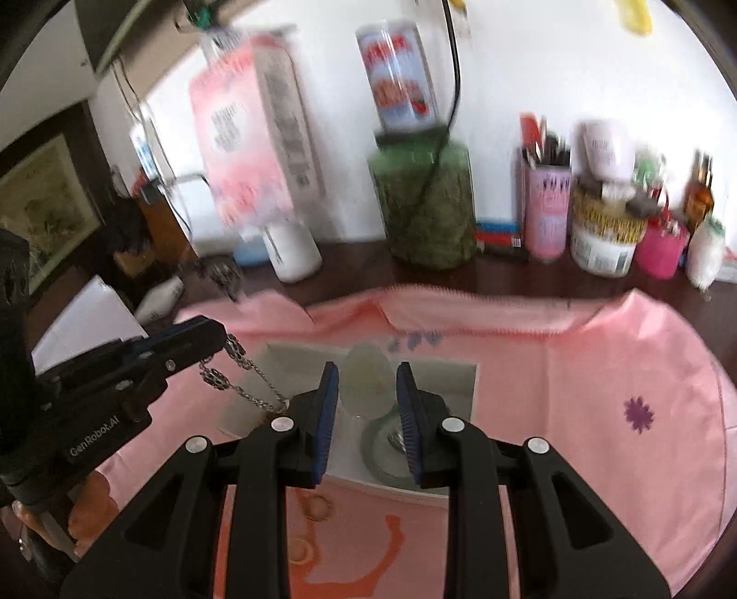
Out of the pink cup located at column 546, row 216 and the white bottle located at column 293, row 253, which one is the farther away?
The white bottle, I'd say.

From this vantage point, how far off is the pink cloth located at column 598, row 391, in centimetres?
The pink cloth located at column 598, row 391 sits about 16 centimetres away.

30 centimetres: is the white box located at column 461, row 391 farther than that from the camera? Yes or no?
No

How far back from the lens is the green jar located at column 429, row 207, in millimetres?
291 millimetres.

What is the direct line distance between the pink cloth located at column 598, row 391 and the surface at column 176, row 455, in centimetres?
Estimated: 27 centimetres.

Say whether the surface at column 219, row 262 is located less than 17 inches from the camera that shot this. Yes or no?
No

